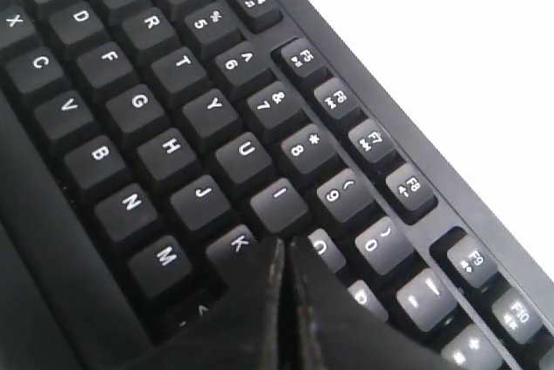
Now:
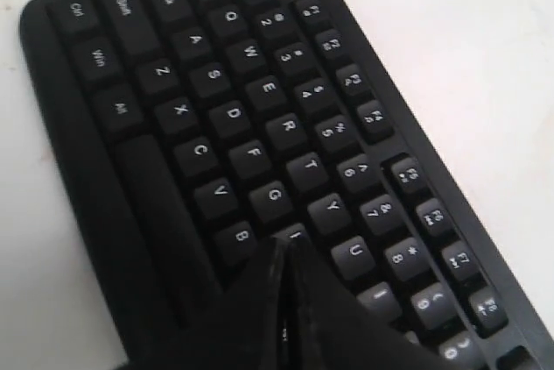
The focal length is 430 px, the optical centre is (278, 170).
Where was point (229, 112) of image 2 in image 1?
[75, 16]
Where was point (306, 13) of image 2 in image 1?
out of view
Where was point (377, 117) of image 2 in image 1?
[258, 1]
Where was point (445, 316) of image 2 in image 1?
[362, 205]
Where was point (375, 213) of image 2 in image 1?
[267, 105]
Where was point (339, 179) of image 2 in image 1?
[220, 74]
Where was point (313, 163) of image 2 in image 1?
[186, 60]
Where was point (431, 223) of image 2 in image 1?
[334, 106]
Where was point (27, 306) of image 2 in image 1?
out of view
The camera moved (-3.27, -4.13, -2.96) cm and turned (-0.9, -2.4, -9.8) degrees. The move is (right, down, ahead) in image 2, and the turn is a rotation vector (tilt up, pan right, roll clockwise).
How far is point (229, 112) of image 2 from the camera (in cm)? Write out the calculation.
Same point in image 1: (75, 16)
Lens distortion: small
Corrected for the turn = (75, 16) rotated by (0.9, 2.4, 9.8) degrees = (125, -19)
Disparity in y = -19 − 112 = -131 px
Pixels from centre = -19 − 170 = -189 px
Depth = (focal length × move down − pixels from centre × move ahead) ÷ disparity = (430 × (-4.13) − (-189) × (-2.96)) ÷ (-131) = (-1775.9 − 559.44) ÷ (-131) = -2335.34 ÷ (-131) = 17.8 cm
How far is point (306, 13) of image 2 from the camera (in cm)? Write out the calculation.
Same point in image 1: out of view, so can't triangulate
Depth by eye ≈ 20.0 cm
